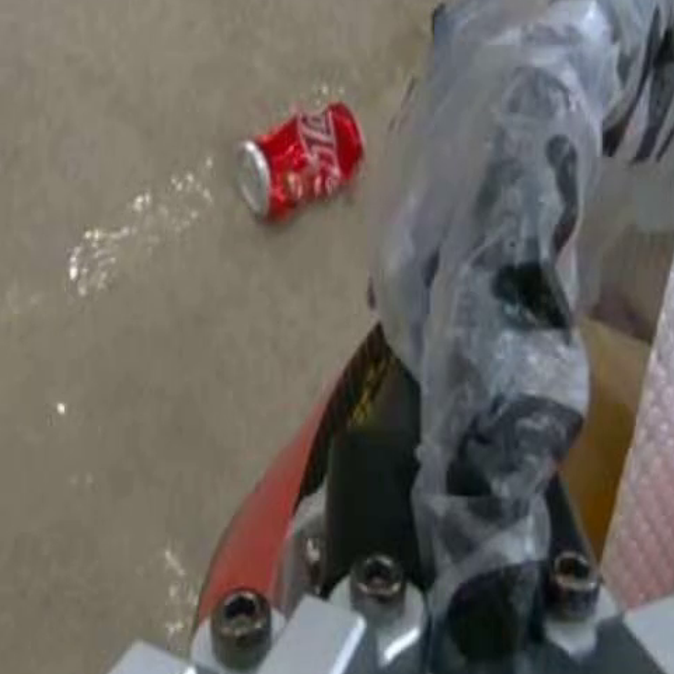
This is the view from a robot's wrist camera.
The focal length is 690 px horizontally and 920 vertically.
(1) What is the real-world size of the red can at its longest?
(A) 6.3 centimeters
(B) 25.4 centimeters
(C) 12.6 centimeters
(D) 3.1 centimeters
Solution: (C)
